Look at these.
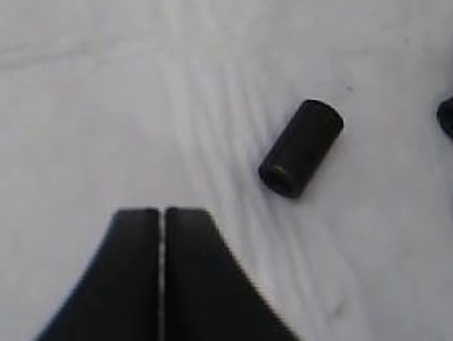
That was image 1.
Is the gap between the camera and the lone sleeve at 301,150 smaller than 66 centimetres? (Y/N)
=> Y
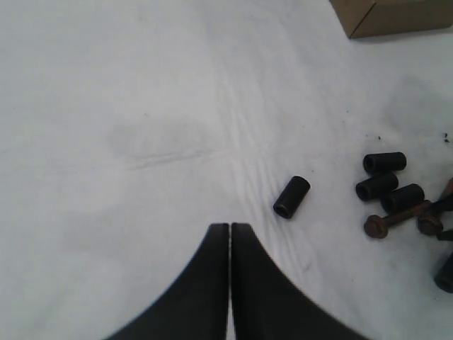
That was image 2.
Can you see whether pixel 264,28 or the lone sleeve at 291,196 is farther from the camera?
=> pixel 264,28
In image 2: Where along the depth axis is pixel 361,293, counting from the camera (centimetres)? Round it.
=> 28
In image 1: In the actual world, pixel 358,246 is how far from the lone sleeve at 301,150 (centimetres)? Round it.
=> 4
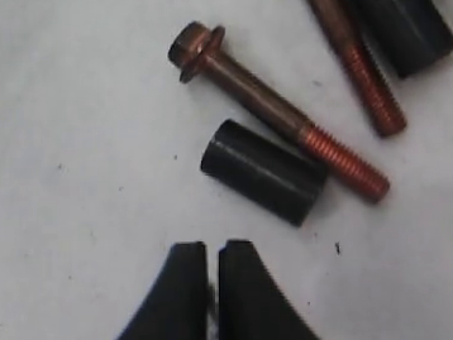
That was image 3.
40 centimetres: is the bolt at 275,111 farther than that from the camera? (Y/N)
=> N
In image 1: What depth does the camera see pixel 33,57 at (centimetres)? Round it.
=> 29
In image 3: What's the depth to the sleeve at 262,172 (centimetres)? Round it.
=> 17
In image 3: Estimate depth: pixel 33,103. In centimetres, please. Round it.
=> 20
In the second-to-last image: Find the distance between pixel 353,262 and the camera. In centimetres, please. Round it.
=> 29
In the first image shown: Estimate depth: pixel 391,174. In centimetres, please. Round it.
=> 31
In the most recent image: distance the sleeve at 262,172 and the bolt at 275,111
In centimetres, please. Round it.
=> 2
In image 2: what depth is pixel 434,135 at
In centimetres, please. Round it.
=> 36
